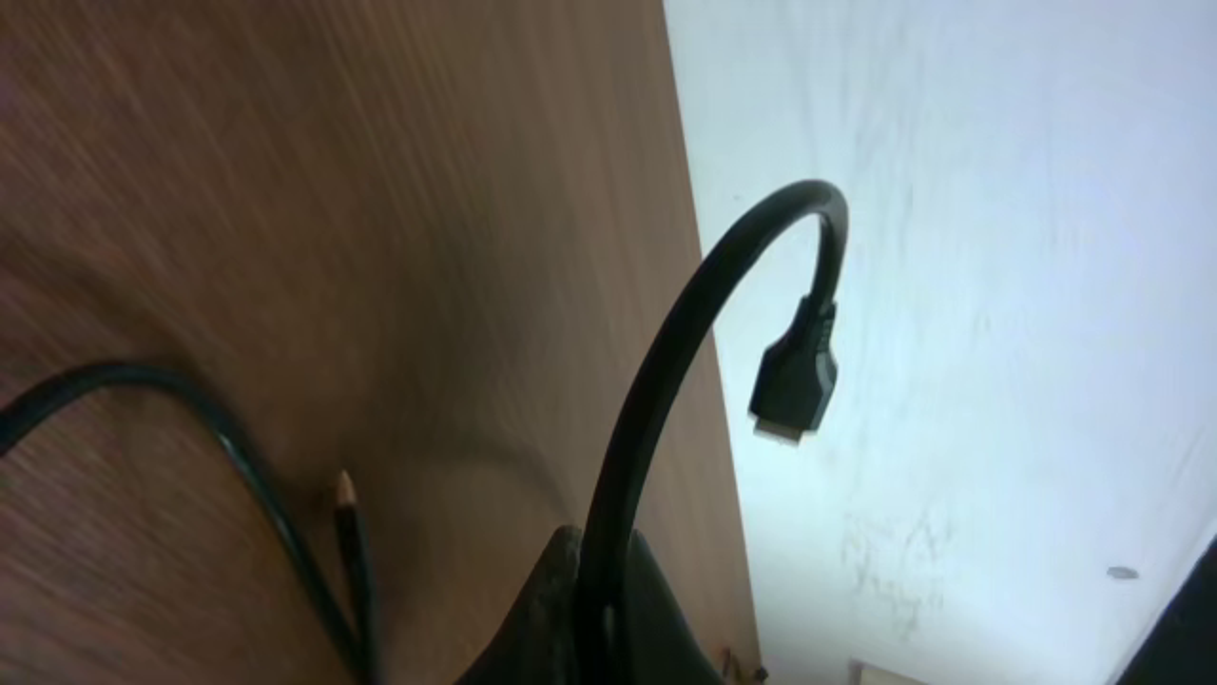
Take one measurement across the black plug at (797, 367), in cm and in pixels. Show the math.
Physical span ≈ 2.3 cm
Edge pixels: (763, 357), (836, 379)
Span in the image = √((836 - 763)² + (379 - 357)²) = 76 px
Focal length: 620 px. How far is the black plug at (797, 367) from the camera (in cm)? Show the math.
Depth = focal length · physical span / span in the image = 620 · 2.3 / 76 = 18.8 cm
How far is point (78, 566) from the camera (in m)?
0.148
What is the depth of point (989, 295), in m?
0.412
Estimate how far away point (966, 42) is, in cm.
32.3
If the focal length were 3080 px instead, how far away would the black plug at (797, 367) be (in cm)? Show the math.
Depth = focal length · physical span / span in the image = 3080 · 2.3 / 76 = 93.2 cm
